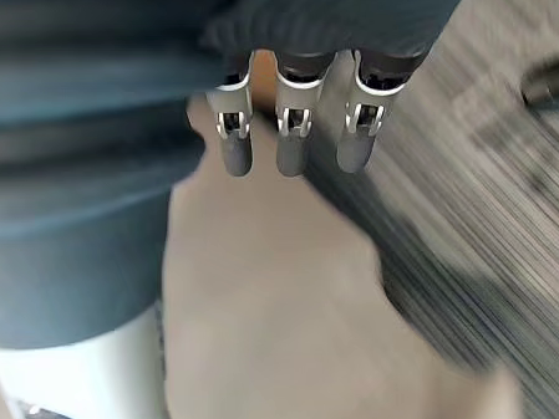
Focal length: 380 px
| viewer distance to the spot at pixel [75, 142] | 5.1 cm |
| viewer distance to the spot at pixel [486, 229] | 62.2 cm |
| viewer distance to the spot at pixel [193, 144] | 6.4 cm |
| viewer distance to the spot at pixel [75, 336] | 6.2 cm |
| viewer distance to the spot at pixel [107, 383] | 6.7 cm |
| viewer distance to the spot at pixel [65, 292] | 5.9 cm |
